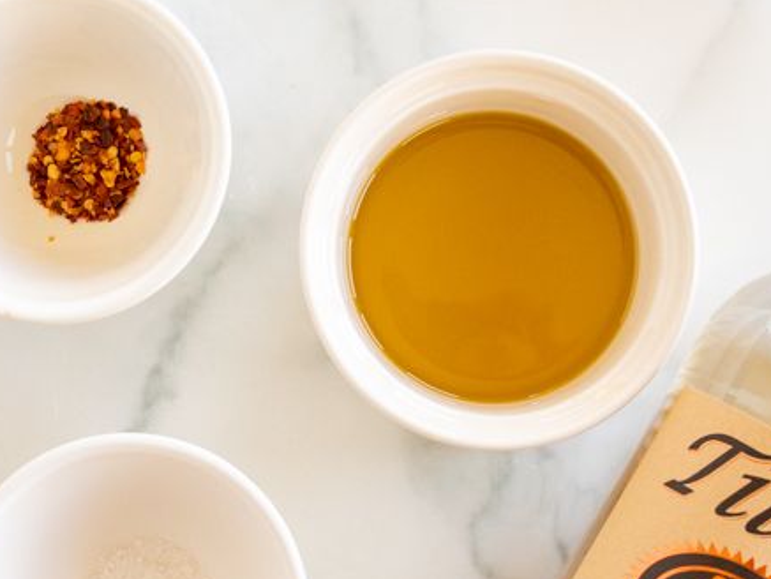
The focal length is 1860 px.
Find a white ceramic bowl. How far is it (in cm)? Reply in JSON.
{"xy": [574, 119], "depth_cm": 46.8}
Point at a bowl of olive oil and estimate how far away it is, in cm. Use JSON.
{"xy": [496, 249], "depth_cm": 48.1}
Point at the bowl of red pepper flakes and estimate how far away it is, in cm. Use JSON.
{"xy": [52, 145], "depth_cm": 49.5}
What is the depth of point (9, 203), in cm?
49.9
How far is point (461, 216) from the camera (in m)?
0.479
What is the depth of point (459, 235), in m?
0.480
